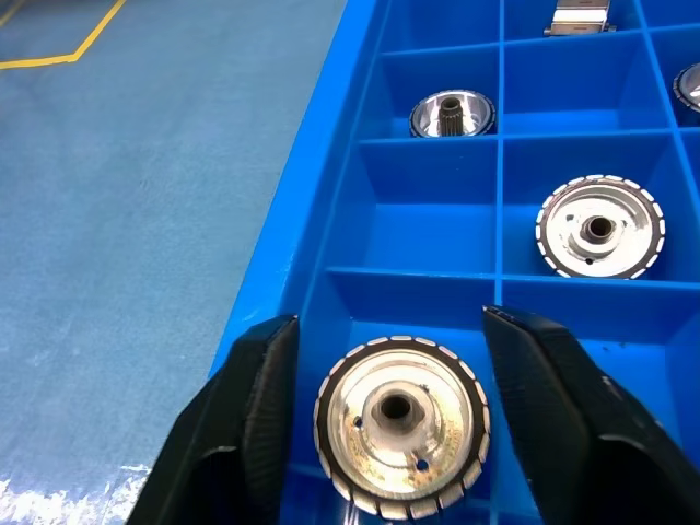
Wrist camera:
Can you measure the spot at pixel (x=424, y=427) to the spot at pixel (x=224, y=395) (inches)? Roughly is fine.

2 in

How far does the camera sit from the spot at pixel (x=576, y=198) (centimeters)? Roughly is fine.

15 cm

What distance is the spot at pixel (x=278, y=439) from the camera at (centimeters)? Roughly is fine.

8 cm

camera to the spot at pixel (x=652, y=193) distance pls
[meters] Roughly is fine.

0.15 m

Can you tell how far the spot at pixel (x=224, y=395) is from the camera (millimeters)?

70 mm

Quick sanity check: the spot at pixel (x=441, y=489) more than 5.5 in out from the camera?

No

